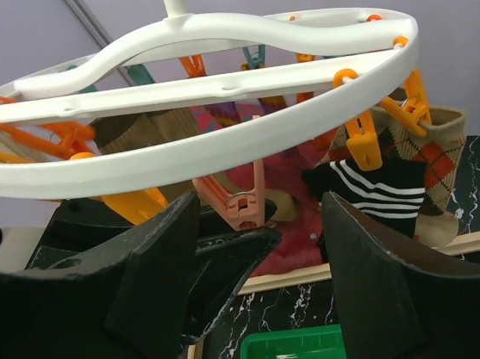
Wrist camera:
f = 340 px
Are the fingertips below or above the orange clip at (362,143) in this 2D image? In the 2D image, the fingertips are below the orange clip at (362,143).
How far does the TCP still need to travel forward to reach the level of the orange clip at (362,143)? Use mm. About 29 mm, forward only.
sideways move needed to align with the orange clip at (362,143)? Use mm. My estimate is 51 mm to the right.
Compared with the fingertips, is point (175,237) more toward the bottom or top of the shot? Point (175,237) is nearer the bottom of the shot than the fingertips.
